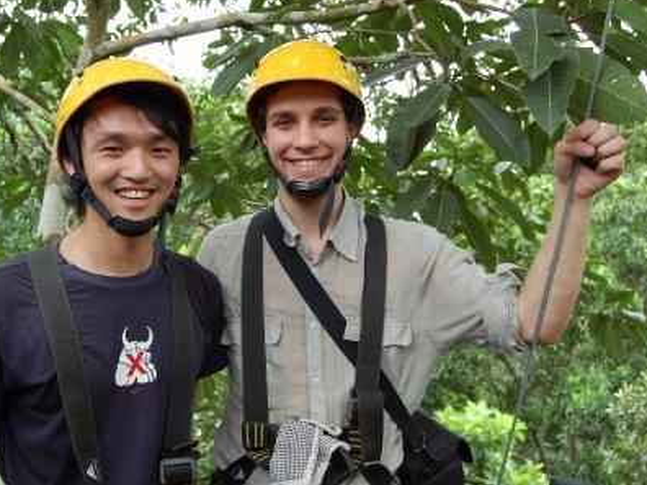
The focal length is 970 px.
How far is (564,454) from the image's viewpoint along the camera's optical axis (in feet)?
38.3

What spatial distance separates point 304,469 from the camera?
1684mm

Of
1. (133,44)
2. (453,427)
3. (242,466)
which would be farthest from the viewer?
(453,427)

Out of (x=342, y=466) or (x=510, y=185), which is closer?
(x=342, y=466)

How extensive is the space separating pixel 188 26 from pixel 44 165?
1.68 metres

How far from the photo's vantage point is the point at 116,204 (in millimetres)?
1617

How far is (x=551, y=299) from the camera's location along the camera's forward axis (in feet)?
5.83

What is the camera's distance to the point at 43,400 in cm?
155

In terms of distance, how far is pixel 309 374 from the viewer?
1805mm

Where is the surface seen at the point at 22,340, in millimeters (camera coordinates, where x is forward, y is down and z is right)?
(1536, 158, -486)

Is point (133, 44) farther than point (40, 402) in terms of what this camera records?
Yes

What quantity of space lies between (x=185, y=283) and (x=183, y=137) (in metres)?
0.26

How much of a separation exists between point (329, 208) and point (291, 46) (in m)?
0.32

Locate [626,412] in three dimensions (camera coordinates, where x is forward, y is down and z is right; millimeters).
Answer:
(9014, 1540, 2744)

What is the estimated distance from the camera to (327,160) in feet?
5.94

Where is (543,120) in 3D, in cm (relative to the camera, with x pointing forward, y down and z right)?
(157, -20, 35)

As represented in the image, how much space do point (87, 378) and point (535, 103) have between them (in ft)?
2.80

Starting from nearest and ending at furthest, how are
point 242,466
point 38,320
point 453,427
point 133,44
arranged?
1. point 38,320
2. point 242,466
3. point 133,44
4. point 453,427

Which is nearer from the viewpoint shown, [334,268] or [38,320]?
[38,320]

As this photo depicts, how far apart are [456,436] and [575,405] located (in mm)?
9272

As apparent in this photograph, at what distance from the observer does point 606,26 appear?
62.1 inches

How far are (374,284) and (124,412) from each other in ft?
1.69

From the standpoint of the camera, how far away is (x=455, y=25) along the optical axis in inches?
88.4
